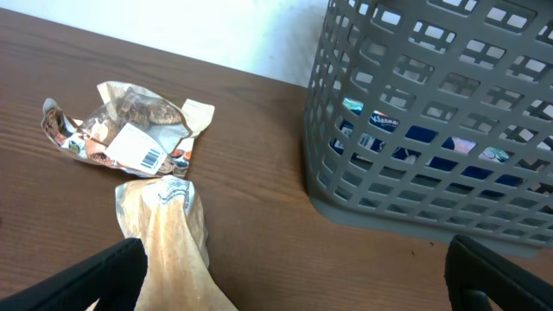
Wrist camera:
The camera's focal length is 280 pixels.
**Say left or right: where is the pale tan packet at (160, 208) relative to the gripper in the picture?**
left

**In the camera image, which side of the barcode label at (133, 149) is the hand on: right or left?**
right

